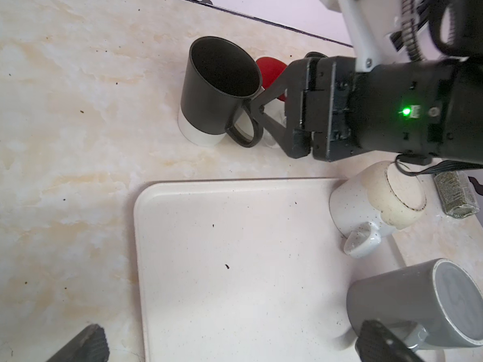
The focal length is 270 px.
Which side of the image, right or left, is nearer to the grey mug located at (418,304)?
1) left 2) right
2) right
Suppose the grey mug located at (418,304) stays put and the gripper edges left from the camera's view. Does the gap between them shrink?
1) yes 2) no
2) no
